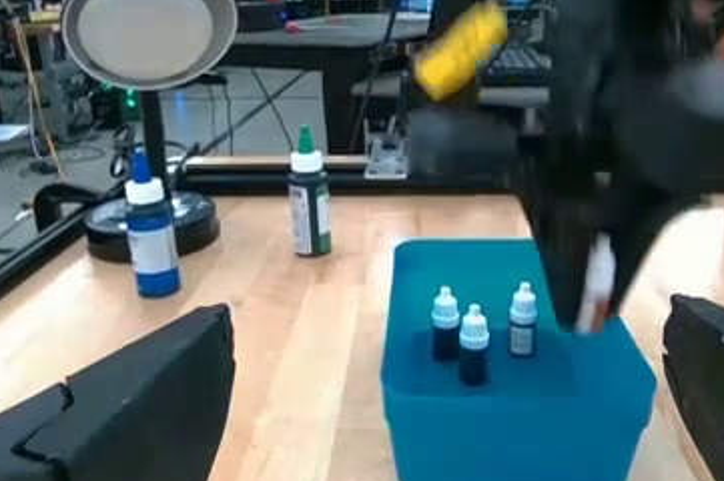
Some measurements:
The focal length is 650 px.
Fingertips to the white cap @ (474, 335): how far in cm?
28.3
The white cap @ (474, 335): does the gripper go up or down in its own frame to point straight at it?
down
